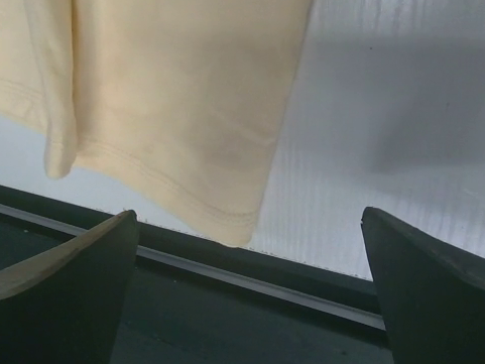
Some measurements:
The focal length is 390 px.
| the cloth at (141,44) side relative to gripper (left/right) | left |
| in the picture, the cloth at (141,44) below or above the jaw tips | above |
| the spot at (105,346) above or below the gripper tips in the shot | below |
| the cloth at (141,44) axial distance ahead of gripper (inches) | 3.0 |
